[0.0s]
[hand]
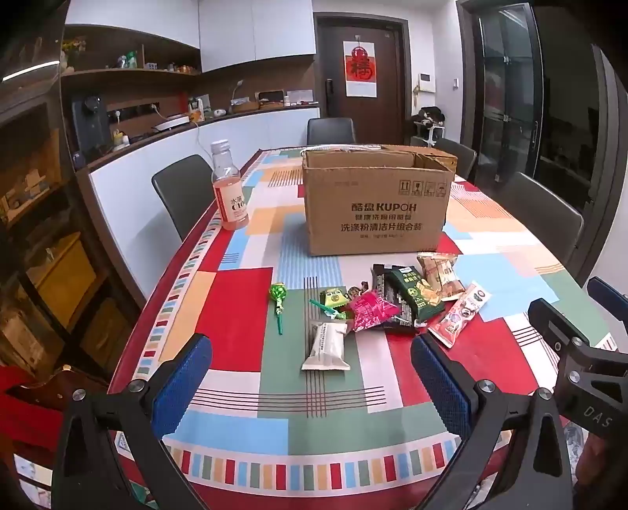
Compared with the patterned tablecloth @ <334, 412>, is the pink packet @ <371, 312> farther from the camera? yes
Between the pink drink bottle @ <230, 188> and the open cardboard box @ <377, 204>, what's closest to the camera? open cardboard box
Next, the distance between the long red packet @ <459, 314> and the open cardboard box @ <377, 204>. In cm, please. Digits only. 19.6
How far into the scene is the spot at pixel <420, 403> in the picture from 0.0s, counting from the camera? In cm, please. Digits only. 20.1
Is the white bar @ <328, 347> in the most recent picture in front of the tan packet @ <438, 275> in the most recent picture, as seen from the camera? yes
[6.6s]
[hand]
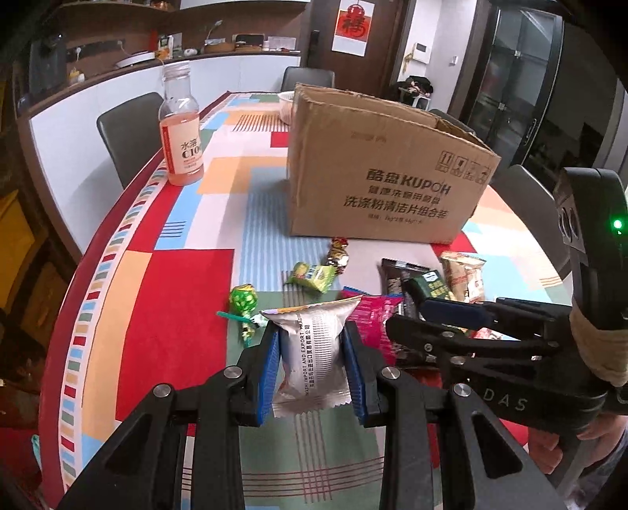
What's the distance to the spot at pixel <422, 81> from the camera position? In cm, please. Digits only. 159.4
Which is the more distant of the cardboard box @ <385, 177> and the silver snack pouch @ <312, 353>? cardboard box
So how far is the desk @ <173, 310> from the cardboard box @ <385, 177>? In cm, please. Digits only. 23.7
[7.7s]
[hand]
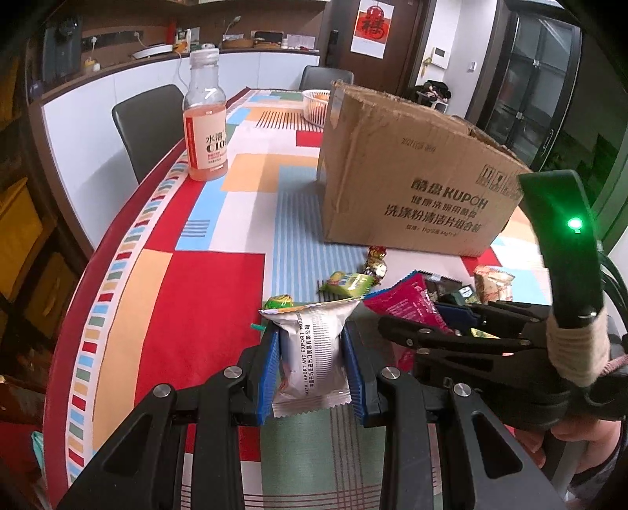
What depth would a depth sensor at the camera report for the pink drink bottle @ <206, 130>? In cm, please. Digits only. 25.9
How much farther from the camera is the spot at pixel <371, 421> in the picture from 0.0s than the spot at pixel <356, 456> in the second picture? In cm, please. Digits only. 5.8
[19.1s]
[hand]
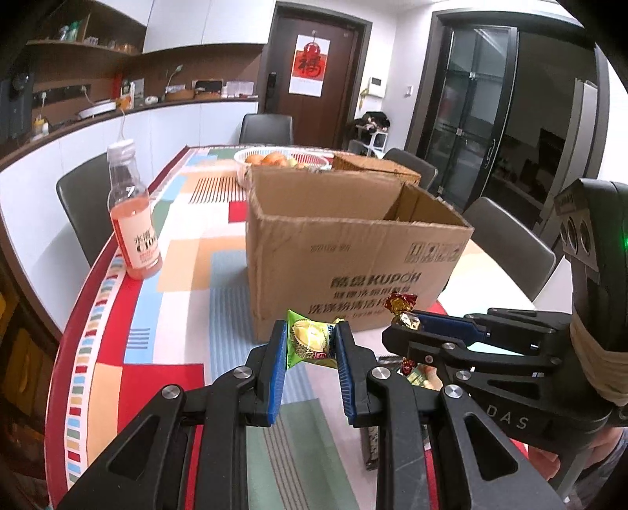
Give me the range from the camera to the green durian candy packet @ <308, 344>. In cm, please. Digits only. 11.1
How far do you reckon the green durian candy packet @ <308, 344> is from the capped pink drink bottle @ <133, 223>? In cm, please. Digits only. 27.9
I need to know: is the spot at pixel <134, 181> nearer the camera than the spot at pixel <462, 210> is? yes
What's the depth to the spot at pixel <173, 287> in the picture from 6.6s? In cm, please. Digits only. 20.9
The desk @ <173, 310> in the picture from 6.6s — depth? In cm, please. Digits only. 19.4
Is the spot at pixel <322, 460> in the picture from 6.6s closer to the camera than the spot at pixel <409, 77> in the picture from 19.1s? yes
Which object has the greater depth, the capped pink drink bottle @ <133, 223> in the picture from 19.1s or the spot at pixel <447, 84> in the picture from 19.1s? spot at pixel <447, 84> in the picture from 19.1s
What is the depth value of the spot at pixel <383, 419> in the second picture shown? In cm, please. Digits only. 6.5
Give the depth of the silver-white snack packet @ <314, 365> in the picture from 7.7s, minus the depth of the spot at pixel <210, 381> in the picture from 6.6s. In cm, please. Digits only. 3.2
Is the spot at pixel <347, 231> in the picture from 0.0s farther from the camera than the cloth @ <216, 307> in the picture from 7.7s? yes
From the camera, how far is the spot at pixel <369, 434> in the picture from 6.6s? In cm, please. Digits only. 14.9
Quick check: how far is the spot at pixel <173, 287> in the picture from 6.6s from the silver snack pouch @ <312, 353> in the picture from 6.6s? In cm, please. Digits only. 17.2
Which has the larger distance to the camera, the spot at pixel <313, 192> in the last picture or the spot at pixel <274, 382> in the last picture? spot at pixel <313, 192> in the last picture
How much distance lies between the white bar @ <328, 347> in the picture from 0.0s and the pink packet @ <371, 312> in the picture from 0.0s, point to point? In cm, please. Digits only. 6.0
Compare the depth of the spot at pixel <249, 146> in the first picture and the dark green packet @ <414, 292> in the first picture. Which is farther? spot at pixel <249, 146> in the first picture
